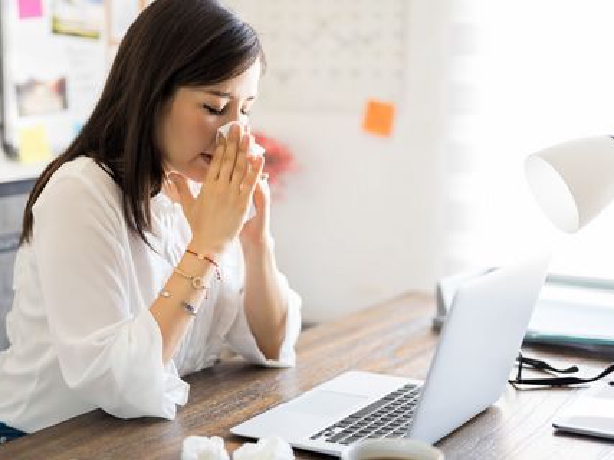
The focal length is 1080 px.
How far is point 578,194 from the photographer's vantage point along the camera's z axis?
1361 mm

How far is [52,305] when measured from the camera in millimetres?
1420

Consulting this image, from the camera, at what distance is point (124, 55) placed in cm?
156

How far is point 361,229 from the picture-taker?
3.08 metres

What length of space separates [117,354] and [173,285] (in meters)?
0.13

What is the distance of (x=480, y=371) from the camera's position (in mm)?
1349

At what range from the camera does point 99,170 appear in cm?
153

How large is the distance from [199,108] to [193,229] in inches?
6.9

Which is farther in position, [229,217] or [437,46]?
[437,46]

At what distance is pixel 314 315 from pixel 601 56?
110 centimetres

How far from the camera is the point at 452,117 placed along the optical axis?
9.47 feet

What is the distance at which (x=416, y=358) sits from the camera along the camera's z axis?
1.72m

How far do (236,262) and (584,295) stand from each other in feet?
2.23

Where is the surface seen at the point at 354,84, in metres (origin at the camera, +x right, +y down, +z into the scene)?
(0.13, -0.41, 3.03)

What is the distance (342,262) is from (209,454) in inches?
77.0

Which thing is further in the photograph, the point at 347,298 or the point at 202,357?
the point at 347,298

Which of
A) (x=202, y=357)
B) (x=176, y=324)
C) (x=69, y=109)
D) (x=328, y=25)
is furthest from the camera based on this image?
(x=328, y=25)

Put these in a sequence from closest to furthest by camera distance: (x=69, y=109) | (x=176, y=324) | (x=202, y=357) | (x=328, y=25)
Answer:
(x=176, y=324) → (x=202, y=357) → (x=69, y=109) → (x=328, y=25)

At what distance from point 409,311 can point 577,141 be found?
71cm

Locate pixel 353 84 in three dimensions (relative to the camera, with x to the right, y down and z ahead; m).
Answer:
(0.13, -0.41, 3.03)

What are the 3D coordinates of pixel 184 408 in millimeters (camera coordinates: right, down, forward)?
(-164, 240, 1442)

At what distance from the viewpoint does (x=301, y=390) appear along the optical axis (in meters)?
1.55

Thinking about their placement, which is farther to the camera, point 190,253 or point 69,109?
point 69,109
